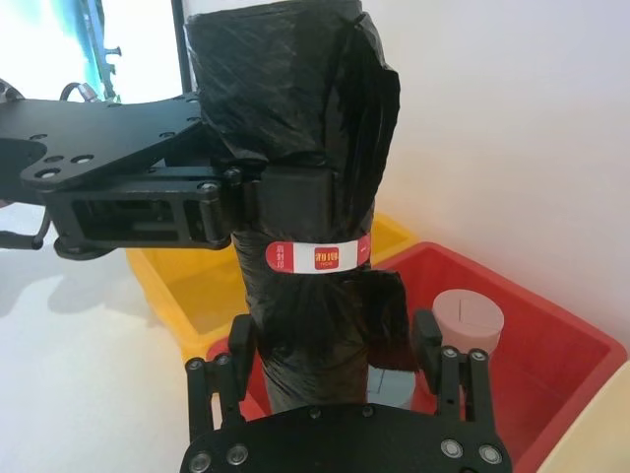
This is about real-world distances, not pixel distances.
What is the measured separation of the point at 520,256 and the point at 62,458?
1.323ft

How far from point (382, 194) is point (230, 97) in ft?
1.28

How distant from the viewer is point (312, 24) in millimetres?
92

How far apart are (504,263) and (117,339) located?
14.79 inches

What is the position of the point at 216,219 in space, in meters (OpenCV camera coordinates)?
(-0.027, -0.004, 0.106)

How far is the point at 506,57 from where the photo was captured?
323 millimetres

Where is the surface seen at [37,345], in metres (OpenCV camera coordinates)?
(-0.253, 0.100, 0.350)

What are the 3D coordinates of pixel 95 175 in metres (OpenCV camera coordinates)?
(-0.060, -0.016, 0.105)

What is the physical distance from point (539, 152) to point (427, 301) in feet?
0.56

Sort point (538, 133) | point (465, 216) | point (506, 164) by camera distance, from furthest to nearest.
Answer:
point (465, 216) > point (506, 164) > point (538, 133)

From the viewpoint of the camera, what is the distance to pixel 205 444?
10.2cm

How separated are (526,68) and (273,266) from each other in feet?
0.99

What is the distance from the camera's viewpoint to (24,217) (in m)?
0.54

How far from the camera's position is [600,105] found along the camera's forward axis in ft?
0.93

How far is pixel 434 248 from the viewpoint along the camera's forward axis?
37.3 cm

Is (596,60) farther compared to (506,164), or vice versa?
(506,164)

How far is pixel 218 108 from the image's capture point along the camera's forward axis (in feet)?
0.35

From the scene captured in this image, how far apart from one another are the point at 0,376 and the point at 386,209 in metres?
0.41

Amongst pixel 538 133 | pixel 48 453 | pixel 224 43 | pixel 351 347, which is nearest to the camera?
pixel 224 43

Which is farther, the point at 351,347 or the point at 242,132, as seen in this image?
the point at 351,347

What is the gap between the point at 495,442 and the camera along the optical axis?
9.9 centimetres

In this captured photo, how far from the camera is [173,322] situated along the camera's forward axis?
28.3 cm

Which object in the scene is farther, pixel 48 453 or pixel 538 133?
pixel 538 133
